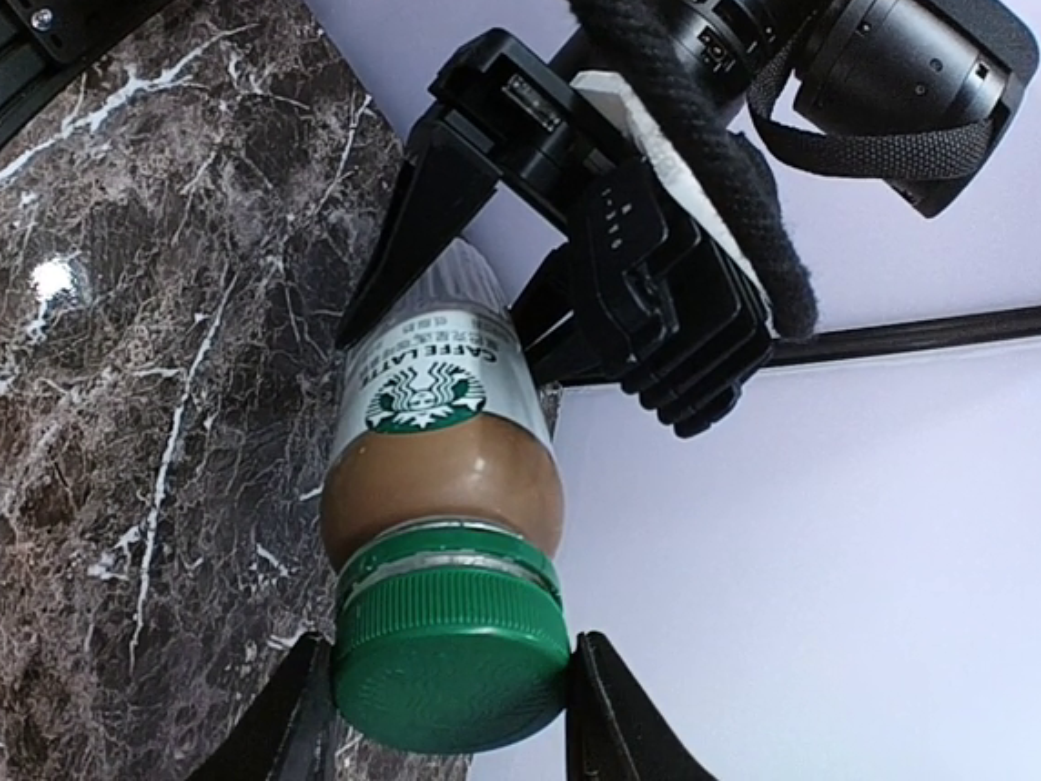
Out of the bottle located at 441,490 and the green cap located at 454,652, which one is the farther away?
Of the bottle located at 441,490 and the green cap located at 454,652, the one sitting further away is the bottle.
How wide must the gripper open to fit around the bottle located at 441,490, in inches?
From the image, the width of the bottle located at 441,490 is estimated at 1.8 in.
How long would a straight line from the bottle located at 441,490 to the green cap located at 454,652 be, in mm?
The real-world distance between the bottle located at 441,490 and the green cap located at 454,652 is approximately 31 mm.
